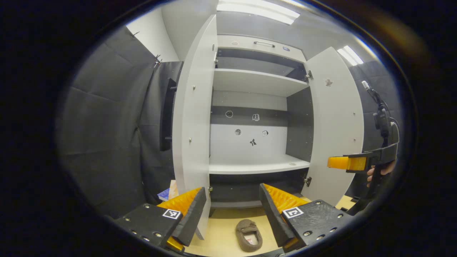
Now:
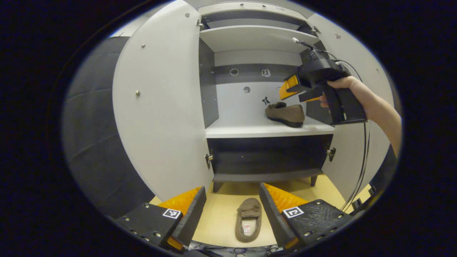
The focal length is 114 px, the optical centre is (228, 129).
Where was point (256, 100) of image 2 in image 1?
[245, 142]
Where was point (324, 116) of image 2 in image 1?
[302, 154]
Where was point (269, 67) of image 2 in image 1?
[259, 112]
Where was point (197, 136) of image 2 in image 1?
[205, 172]
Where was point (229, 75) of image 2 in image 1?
[224, 116]
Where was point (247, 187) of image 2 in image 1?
[237, 214]
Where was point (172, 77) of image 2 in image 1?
[201, 124]
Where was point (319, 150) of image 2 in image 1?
[297, 180]
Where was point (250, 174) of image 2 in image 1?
[241, 203]
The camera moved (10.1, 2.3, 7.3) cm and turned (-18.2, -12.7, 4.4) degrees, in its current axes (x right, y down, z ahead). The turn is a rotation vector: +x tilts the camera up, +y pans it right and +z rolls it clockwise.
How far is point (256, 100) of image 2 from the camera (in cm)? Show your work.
In image 1: (245, 142)
Lens distortion: too large to triangulate
Depth by eye ≈ 54.5 cm
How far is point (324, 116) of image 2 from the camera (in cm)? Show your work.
In image 1: (302, 154)
Lens distortion: too large to triangulate
Depth by eye ≈ 35.4 cm
